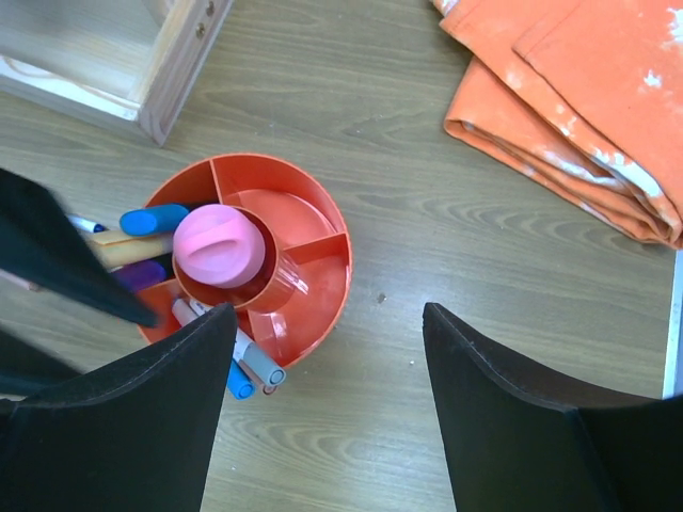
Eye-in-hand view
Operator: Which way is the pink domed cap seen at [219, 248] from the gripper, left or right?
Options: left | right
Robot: left
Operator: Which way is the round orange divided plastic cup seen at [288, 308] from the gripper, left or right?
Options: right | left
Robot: left
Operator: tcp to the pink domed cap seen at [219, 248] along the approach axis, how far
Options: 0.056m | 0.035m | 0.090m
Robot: 0.056m
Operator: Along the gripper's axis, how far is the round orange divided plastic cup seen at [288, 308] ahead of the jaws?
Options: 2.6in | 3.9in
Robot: 3.9in
